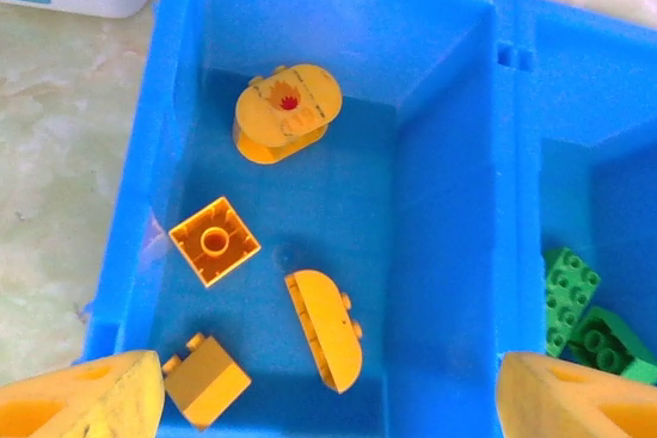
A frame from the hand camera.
What's the left-right separation from the fingertips to the green brick at 571,282? Tell me briefly.
Around 15.2 cm to the right.
Find the gripper displacement, left-right and up-down in the camera view, that aligns it with the blue tray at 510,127. Answer in a sentence.
Move 7.7 cm to the right and 0.1 cm up to align with the blue tray.
How far up or down in the gripper frame must the TCP shift to be aligned with the small square orange-yellow lego at 202,383? Tell me briefly.
Looks like 11.2 cm down.
How far does the TCP still need to travel forward to reach the level of the small square orange-yellow lego at 202,383? Tell me briefly.
8.1 cm more.
Where's the small square orange-yellow lego at 202,383 relative to the claw, left or right? Answer in a sentence.
I'm going with left.
